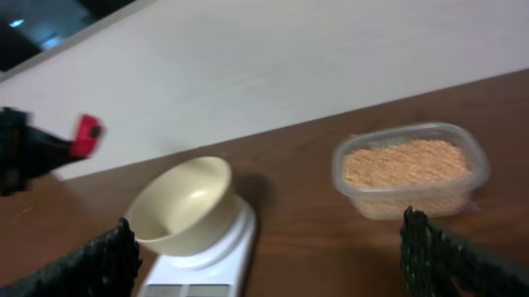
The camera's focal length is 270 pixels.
With depth held fixed, what translation aligns the gripper with the scale near x=204, y=275 (millimetres)?
Answer: left by 78 millimeters and down by 234 millimeters
Must the jaws be moved left so they line up with the bowl near x=180, y=215? (Y/N)
Answer: Y
If we only count the gripper's forward direction, how far is the scale near x=204, y=275 from the fingertips (millimetres)?
Answer: 182 millimeters
How far must the jaws travel forward to reach the level of the bowl near x=180, y=215 (millimetres)?
Answer: 289 millimeters
